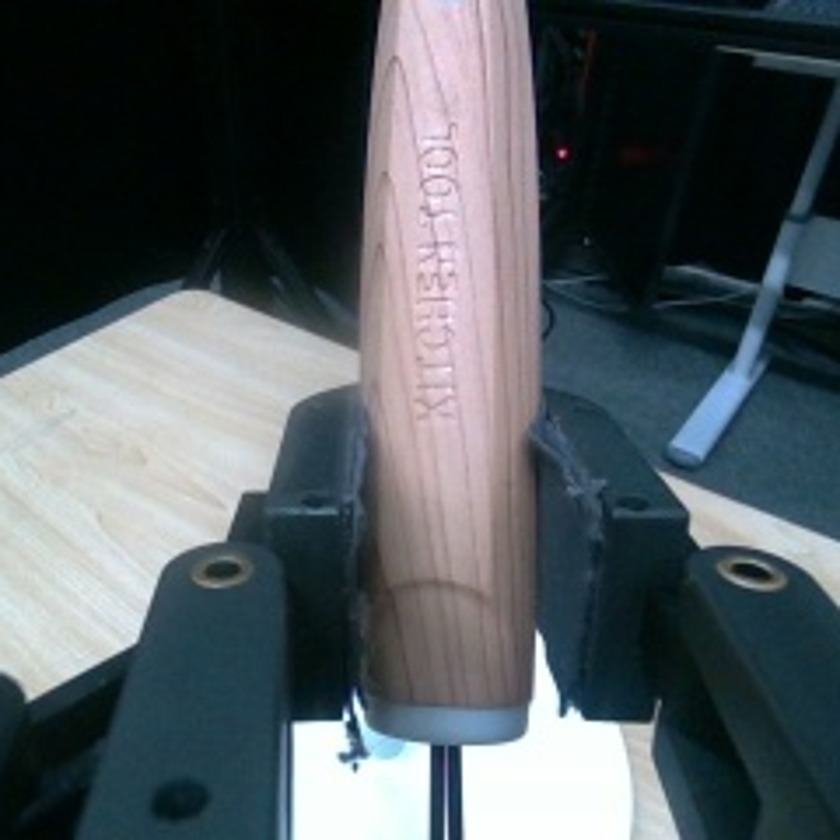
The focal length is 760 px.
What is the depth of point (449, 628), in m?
0.090
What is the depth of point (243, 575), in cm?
7.1
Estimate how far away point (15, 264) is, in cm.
140.8
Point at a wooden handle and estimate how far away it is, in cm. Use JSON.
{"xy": [453, 376], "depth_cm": 9.1}
